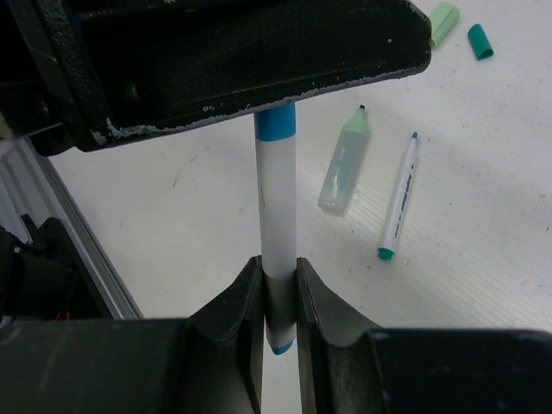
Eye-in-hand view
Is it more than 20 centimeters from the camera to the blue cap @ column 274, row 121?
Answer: no
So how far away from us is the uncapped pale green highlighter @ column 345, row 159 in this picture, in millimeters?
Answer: around 297 millimeters
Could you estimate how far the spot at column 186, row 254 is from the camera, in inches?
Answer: around 13.6 inches
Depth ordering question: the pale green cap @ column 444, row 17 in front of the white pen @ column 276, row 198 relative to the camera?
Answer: no
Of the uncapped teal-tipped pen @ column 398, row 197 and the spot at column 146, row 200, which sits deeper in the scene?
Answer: the spot at column 146, row 200
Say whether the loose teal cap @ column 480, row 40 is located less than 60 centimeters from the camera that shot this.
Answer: yes
